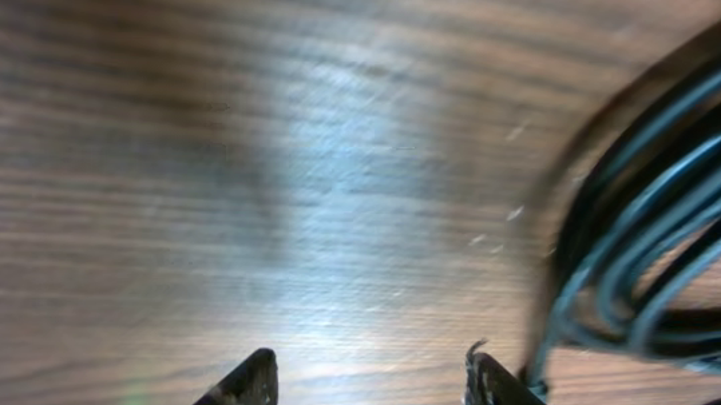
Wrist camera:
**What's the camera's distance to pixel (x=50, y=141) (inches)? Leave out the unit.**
2.9

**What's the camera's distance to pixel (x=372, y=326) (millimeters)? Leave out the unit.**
126

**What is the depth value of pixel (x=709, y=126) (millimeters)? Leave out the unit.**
74

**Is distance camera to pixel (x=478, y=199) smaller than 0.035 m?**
No.

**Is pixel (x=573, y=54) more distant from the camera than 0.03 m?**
Yes.

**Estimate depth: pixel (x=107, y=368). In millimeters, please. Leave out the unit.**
142

